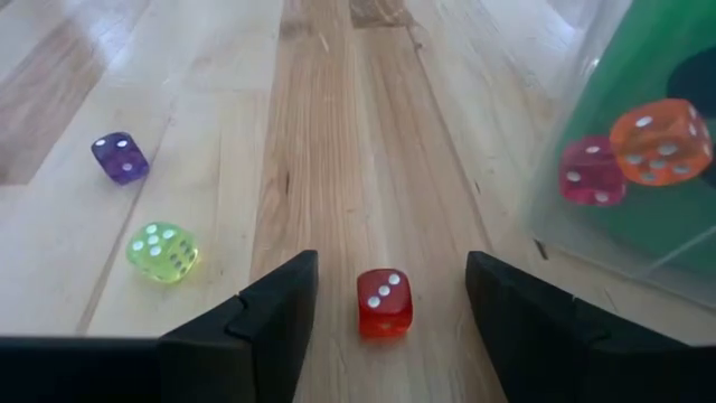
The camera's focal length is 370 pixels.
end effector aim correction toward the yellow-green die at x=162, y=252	6.7cm to the left, then 0.6cm up
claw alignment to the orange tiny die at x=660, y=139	5.3cm to the right, then 4.1cm up
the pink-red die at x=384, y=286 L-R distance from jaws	0.4cm to the left
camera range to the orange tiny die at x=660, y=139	7.6cm
